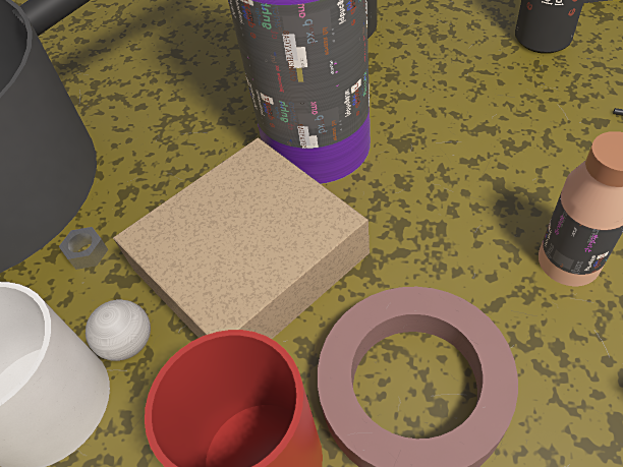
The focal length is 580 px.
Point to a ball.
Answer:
(117, 330)

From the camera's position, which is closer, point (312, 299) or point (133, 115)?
point (312, 299)

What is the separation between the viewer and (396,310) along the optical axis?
35.9 centimetres

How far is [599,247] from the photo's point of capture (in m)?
0.344

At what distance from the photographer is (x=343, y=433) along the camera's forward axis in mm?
318

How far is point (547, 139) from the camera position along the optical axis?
1.516 feet

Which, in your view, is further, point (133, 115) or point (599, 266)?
point (133, 115)

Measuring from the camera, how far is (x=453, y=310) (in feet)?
1.163

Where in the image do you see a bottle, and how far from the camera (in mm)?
(593, 210), 322 mm

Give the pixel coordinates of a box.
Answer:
(246, 244)

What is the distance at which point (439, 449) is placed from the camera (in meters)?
0.307

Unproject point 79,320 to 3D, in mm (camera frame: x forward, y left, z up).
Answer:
(407, 155, -59)

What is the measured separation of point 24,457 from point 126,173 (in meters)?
0.229

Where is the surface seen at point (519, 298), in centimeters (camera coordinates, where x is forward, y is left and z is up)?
(38.1, -13.9, -4.4)

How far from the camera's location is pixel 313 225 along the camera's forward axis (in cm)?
38.3

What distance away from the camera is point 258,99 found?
411 mm

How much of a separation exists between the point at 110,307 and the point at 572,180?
28.8cm

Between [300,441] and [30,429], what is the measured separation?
15.1 centimetres

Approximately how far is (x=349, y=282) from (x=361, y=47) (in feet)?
0.518
